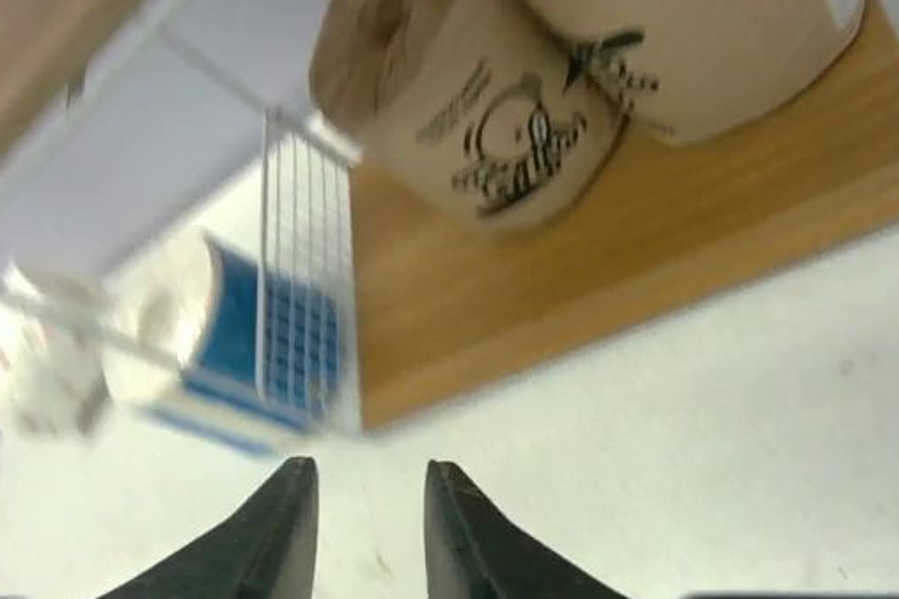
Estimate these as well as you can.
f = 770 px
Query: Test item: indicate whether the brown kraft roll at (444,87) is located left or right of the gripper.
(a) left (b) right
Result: b
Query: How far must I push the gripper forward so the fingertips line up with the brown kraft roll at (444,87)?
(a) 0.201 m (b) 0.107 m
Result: a
